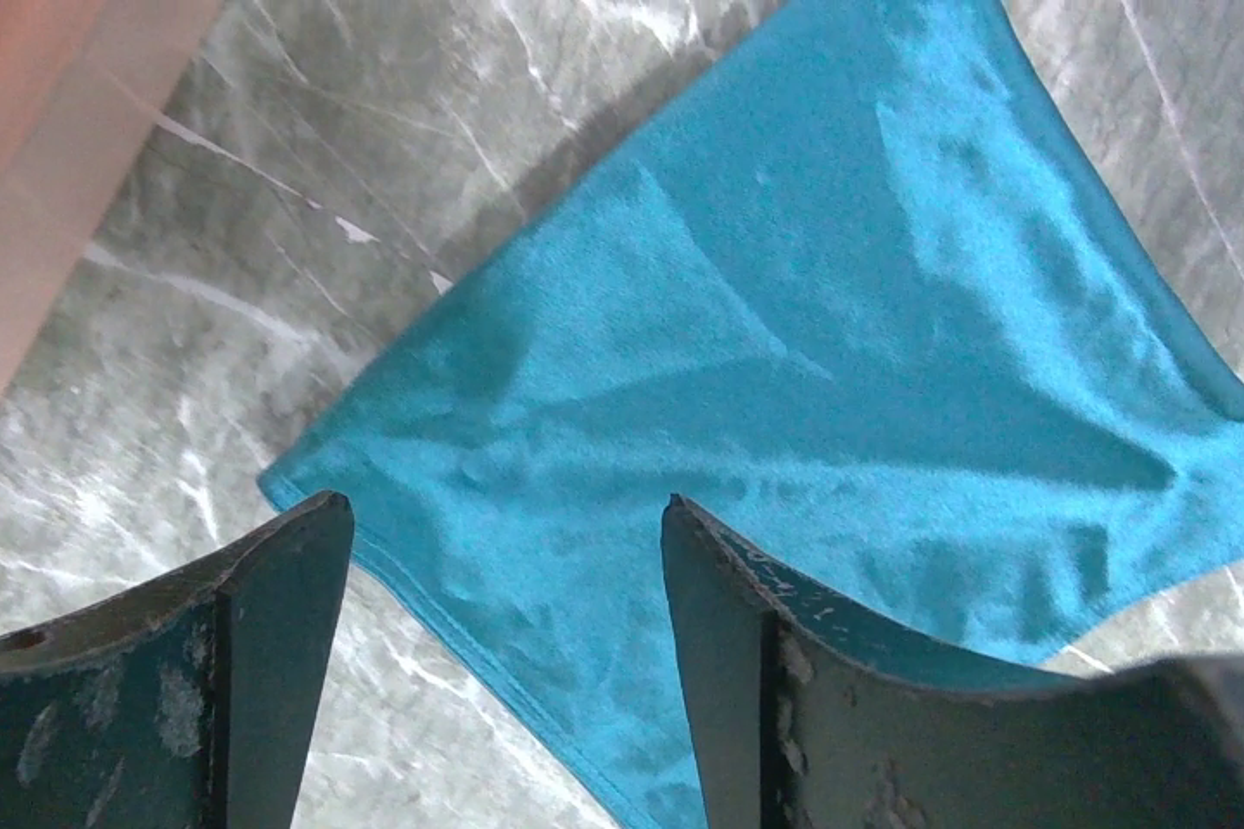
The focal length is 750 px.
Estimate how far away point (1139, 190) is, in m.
0.24
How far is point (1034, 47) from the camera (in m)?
0.22
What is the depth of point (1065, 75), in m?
0.23
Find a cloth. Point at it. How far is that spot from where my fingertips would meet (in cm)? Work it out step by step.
Where the fingertips would meet: pixel (503, 507), depth ≈ 14.9 cm
Cloth: pixel (833, 327), depth ≈ 22.9 cm
Forward = object depth − fingertip depth = 22.9 − 14.9 = 8.0 cm
Right of the fingertips ≈ 9.9 cm
Down from the fingertips ≈ -4.6 cm
Total distance = √(forward² + right² + down²) = √(8.0² + 9.9² + (-4.6)²) = 13.5 cm
